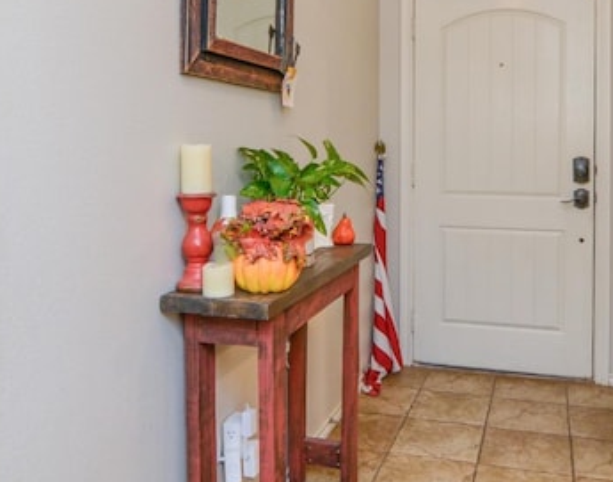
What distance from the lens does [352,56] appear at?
9.96 ft

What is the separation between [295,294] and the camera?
1.66 metres

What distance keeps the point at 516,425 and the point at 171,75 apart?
7.30 feet

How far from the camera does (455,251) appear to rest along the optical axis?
3563mm

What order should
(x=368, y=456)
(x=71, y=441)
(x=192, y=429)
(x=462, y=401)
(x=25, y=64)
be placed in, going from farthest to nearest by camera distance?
(x=462, y=401)
(x=368, y=456)
(x=192, y=429)
(x=71, y=441)
(x=25, y=64)

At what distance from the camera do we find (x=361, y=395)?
10.8ft

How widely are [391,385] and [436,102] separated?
61.0 inches

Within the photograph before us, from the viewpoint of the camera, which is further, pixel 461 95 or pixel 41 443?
pixel 461 95

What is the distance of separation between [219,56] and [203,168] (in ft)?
1.16

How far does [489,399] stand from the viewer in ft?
10.6

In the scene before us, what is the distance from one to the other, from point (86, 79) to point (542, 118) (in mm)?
2648

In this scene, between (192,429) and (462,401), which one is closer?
(192,429)

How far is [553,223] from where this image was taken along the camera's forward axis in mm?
3350

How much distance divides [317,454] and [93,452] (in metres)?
1.16

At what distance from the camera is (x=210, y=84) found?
5.83 ft

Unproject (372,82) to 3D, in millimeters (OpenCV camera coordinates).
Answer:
(361, -866, 3391)

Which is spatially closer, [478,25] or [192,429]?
[192,429]

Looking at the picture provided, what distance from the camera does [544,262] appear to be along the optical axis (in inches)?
134

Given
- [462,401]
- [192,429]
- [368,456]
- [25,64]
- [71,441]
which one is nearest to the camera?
[25,64]

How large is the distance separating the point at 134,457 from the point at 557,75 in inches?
109

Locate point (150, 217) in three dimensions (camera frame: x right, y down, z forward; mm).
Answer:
(-369, -61, 1556)

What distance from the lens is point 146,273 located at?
156cm

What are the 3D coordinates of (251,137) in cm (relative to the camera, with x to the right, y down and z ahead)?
(-18, -34, 206)
